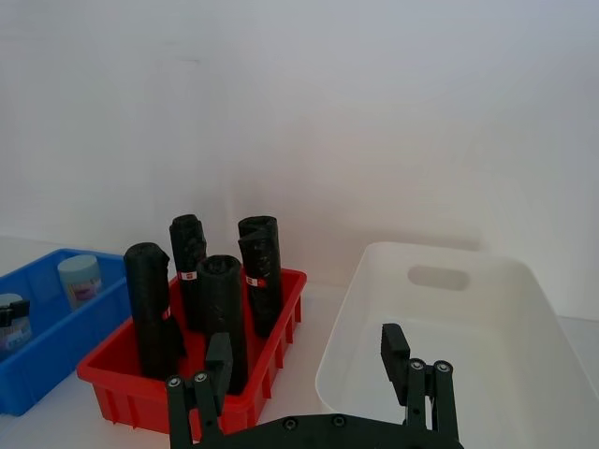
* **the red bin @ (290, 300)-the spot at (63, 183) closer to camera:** The red bin @ (290, 300)
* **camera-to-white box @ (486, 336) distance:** 478 mm
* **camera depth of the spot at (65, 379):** 428 mm
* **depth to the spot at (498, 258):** 459 mm
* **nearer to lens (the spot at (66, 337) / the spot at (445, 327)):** The spot at (66, 337)
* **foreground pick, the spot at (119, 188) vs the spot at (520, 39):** The spot at (520, 39)
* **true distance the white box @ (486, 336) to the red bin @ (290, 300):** 261 mm
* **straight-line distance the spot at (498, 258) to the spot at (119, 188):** 628 mm
